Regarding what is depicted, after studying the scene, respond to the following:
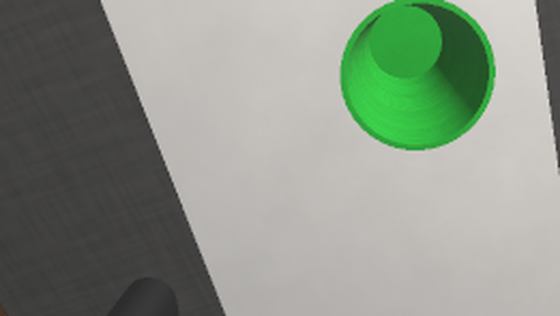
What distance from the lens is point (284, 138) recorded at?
0.41 m

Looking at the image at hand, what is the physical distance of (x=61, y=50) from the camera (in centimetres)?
40.7

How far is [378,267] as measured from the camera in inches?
16.94

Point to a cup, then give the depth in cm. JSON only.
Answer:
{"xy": [417, 74], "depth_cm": 37.2}

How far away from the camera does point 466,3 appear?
1.169 ft

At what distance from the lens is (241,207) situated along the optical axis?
0.43 m
